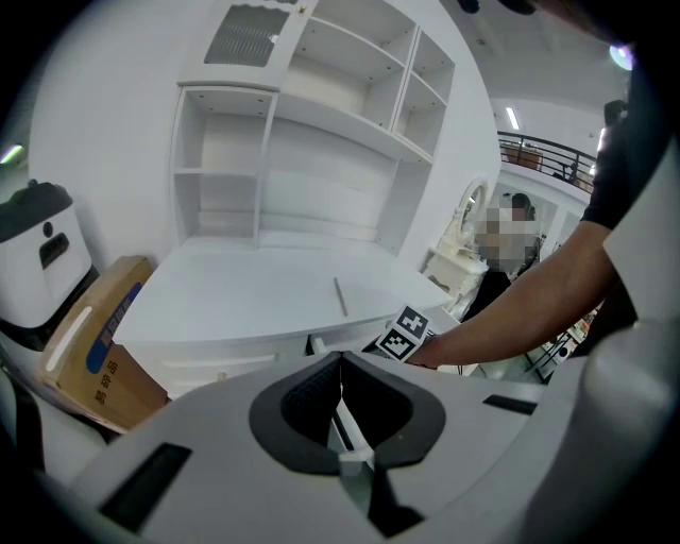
the spot at x=471, y=235 further from lens than the spot at x=300, y=174 -> Yes
How far off is the spot at x=367, y=373 from whoever took this picture? [metres] -> 0.074 m, roughly.
is the spot at x=367, y=270 closer than 1 m to the camera -> Yes
Which object has the greater depth, the spot at x=207, y=223 or the spot at x=303, y=294? -> The farther one is the spot at x=207, y=223.
